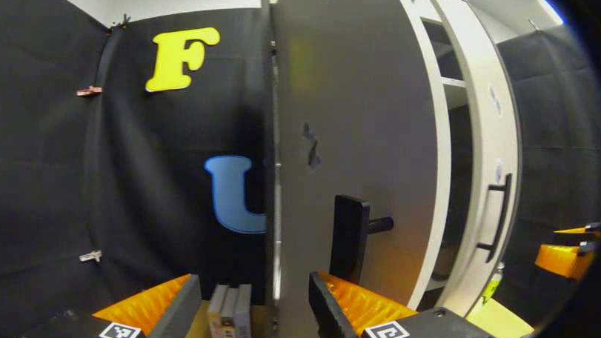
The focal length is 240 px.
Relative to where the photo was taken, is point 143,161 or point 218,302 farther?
point 143,161

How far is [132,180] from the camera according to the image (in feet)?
2.332

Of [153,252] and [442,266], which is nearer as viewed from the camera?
[442,266]

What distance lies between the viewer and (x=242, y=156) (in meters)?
0.852

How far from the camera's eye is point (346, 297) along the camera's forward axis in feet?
0.366

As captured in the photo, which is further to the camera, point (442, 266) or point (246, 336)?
point (246, 336)

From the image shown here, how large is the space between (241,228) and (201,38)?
35.82 inches

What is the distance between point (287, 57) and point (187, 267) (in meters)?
0.893

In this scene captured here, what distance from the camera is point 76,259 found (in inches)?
18.26

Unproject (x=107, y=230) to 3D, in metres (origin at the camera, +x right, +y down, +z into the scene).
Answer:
(-0.699, 0.269, 0.633)

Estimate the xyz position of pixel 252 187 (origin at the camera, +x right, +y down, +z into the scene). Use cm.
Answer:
(-17.8, 7.7, 86.5)

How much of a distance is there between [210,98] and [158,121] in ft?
0.728

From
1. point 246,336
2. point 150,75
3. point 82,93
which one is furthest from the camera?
point 150,75

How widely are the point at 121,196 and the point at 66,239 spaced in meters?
0.301

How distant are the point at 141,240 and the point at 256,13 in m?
1.218

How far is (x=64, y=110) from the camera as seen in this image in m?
0.465

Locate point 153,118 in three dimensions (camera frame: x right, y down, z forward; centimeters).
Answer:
(-54.0, -21.9, 74.3)

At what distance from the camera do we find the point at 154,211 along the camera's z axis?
29.30 inches

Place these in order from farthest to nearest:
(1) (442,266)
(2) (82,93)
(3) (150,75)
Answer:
(3) (150,75), (2) (82,93), (1) (442,266)

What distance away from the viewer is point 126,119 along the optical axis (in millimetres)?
698

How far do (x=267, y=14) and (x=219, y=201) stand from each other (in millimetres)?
715

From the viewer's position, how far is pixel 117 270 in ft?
2.080

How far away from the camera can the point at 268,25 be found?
340mm
